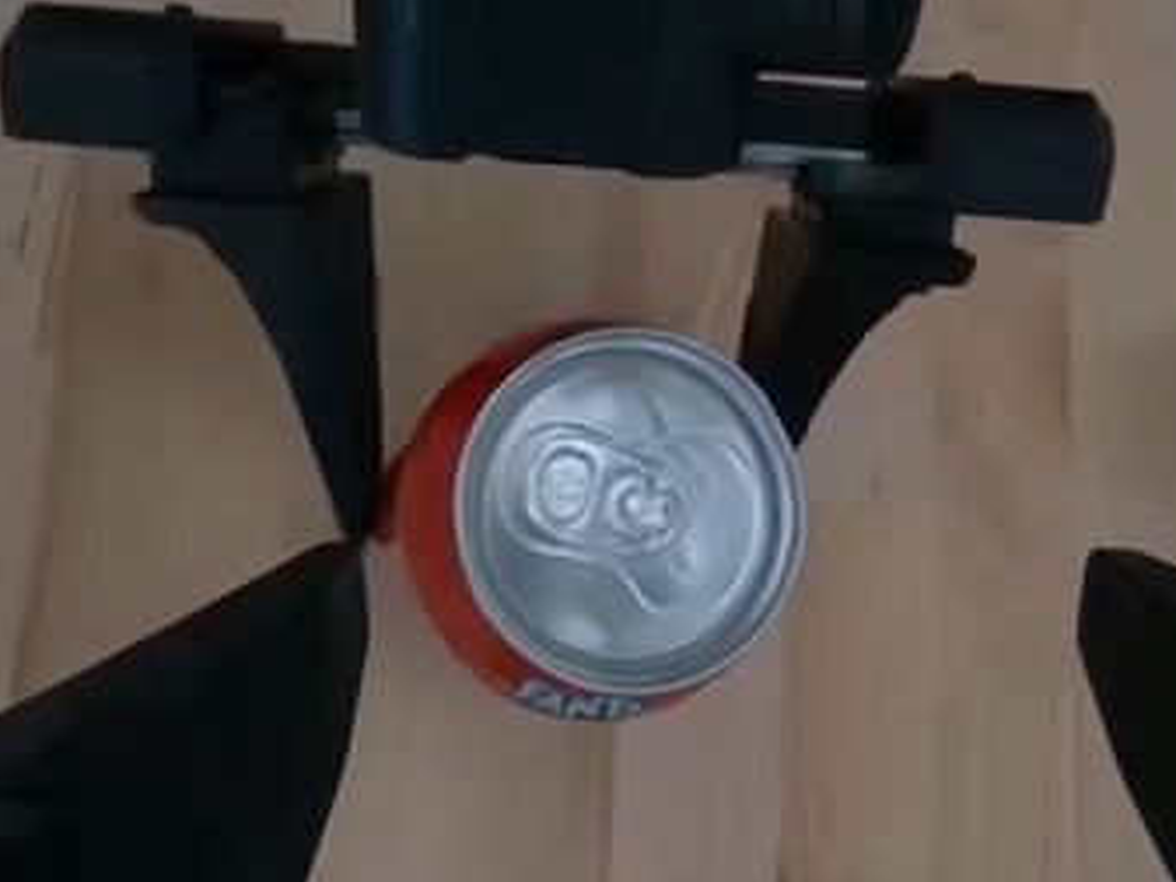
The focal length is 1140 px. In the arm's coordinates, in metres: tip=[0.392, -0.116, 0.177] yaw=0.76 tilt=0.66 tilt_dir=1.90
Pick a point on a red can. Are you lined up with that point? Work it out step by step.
Red can: at (596, 488)
Where the gripper would land, going straight down: (595, 639)
Gap right in the picture ~ 0.000 m
Gap up in the picture ~ 0.022 m
Picture right, in the arm's axes = (cos(yaw), sin(yaw)) = (cos(0.76), sin(0.76)) = (0.725, 0.689)
Picture up, in the arm's axes = (-sin(yaw), cos(yaw)) = (-0.689, 0.725)
Move = gap right * picture right + gap up * picture up = 0.000 * (0.725, 0.689) + 0.022 * (-0.689, 0.725) = (-0.015, 0.016) m
New position = tip + move = (0.392, -0.116) + (-0.015, 0.016) = (0.377, -0.100) m
Distance to move = sqrt((-0.015)**2 + 0.016**2) = 0.022 m
Lined up (within 0.02 m)? 0.022 >= 0.02, so no
